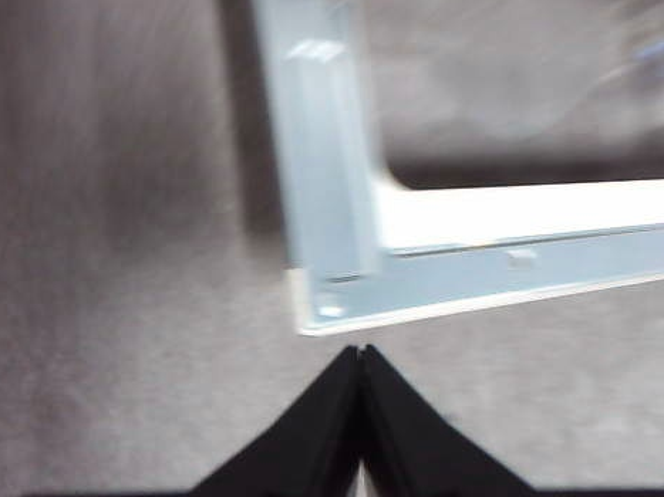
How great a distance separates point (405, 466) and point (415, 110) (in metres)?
0.201

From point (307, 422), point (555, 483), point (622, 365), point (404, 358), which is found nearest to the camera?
point (307, 422)

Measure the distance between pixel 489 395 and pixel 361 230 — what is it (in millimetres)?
115

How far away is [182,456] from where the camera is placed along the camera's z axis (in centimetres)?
20.6

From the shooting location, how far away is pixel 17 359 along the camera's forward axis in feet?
0.617

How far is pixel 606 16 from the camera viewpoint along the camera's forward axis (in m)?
0.331

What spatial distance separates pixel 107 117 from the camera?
207 mm

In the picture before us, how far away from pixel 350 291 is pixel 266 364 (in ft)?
0.169

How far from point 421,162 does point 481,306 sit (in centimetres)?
7.6

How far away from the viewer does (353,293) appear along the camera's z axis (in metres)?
0.190

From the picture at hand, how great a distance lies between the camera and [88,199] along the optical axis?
202mm

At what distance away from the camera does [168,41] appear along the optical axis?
0.718 ft

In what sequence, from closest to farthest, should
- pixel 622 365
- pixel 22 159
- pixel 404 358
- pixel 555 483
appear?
pixel 22 159 → pixel 404 358 → pixel 555 483 → pixel 622 365

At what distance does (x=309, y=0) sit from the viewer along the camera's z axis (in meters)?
0.195

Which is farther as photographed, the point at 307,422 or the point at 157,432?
the point at 157,432

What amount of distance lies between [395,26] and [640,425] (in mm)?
222

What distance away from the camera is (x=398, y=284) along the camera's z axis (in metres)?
0.198

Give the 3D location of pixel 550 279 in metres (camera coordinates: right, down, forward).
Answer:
(0.078, 0.011, 0.228)

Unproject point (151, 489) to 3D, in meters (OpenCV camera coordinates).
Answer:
(-0.055, 0.073, 0.201)

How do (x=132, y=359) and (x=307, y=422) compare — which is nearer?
(x=307, y=422)

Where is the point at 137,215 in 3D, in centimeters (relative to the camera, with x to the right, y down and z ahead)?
(-6.2, -1.1, 20.8)

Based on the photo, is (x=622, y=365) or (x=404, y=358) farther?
(x=622, y=365)

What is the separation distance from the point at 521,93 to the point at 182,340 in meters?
0.189
